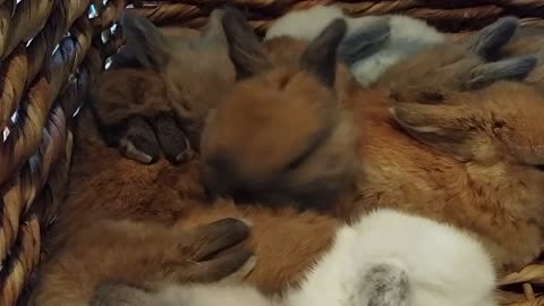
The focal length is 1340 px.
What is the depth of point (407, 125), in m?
0.545
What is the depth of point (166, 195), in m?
0.539
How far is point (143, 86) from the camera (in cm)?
56.4
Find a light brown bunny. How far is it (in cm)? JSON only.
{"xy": [459, 65], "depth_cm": 57.8}
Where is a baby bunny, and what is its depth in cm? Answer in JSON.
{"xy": [282, 115], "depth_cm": 50.2}
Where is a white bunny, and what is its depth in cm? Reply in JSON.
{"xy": [371, 58], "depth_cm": 62.9}
